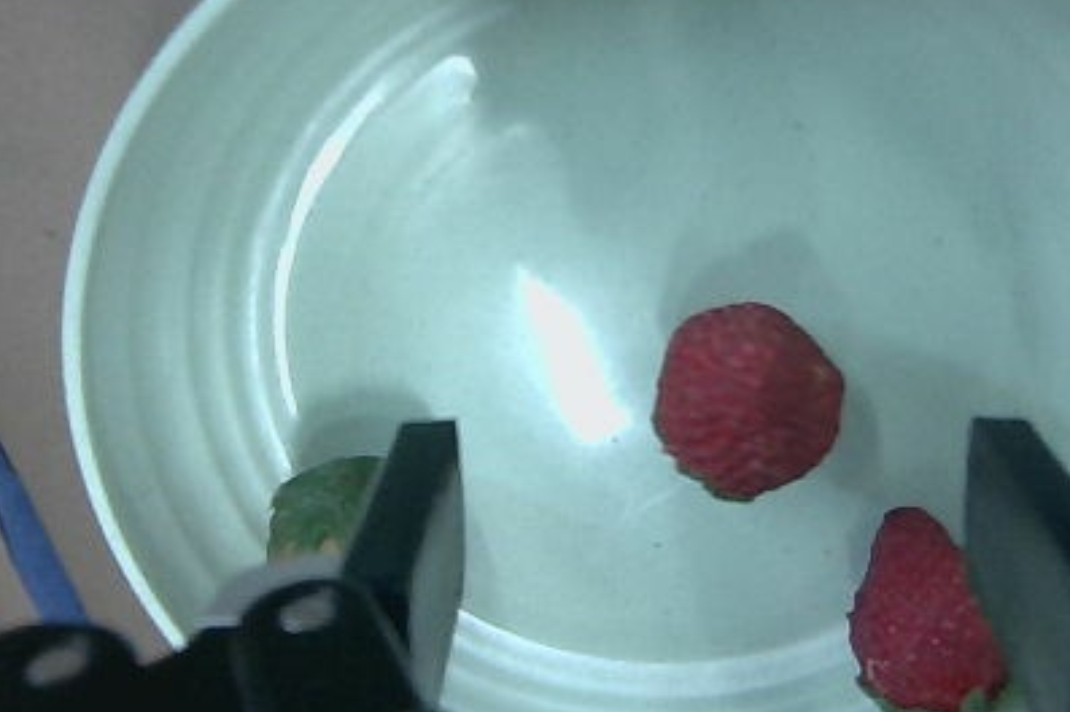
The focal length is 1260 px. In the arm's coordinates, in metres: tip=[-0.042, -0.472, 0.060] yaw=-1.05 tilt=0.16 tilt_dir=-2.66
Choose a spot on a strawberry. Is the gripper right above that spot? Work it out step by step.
Strawberry: at (750, 397)
Going straight down, the gripper lands at: (700, 270)
Error right in the image ~ 0.008 m
Error up in the image ~ -0.018 m
Image right, in the arm's axes = (cos(yaw), sin(yaw)) = (cos(-1.05), sin(-1.05)) = (0.498, -0.867)
Image up, in the arm's axes = (-sin(yaw), cos(yaw)) = (0.867, 0.498)
Move = error right * image right + error up * image up = 0.008 * (0.498, -0.867) + (-0.018) * (0.867, 0.498) = (-0.012, -0.016) m
Goal = tip + move = (-0.042, -0.472) + (-0.012, -0.016) = (-0.054, -0.488) m
Distance to move = sqrt((-0.012)**2 + (-0.016)**2) = 0.02000 m
Lined up (within 0.02 m)? 0.02000 >= 0.02, so no
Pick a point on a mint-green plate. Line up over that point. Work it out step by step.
Mint-green plate: at (594, 76)
Going straight down, the gripper lands at: (700, 270)
Error right in the image ~ -0.018 m
Error up in the image ~ 0.036 m
Image right, in the arm's axes = (cos(yaw), sin(yaw)) = (cos(-1.05), sin(-1.05)) = (0.498, -0.867)
Image up, in the arm's axes = (-sin(yaw), cos(yaw)) = (0.867, 0.498)
Move = error right * image right + error up * image up = -0.018 * (0.498, -0.867) + 0.036 * (0.867, 0.498) = (0.022, 0.034) m
Goal = tip + move = (-0.042, -0.472) + (0.022, 0.034) = (-0.020, -0.438) m
Distance to move = sqrt(0.022**2 + 0.034**2) = 0.040 m
Lined up before the move (within 0.02 m)? 0.040 >= 0.02, so no
